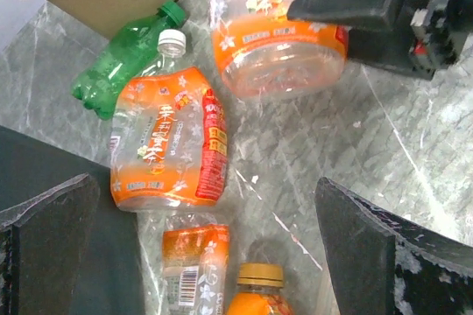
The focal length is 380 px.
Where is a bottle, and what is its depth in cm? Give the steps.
Location: (130, 51)
Edges: (86, 108), (165, 3)
Size in pixels = sqrt((165 - 86)^2 + (108 - 3)^2) = 131 px
Actual size: about 15.7 cm
Depth = focal length * actual size / size in pixels = 380 * 15.7 / 131 = 45.5 cm
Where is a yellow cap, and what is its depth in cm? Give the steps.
Location: (258, 274)
Edges: (239, 272), (282, 276)
Size in pixels = sqrt((282 - 239)^2 + (276 - 272)^2) = 43 px
Actual size: about 3.7 cm
Depth = focal length * actual size / size in pixels = 380 * 3.7 / 43 = 32.7 cm
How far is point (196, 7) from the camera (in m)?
0.47
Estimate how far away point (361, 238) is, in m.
0.10
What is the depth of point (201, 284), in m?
0.32
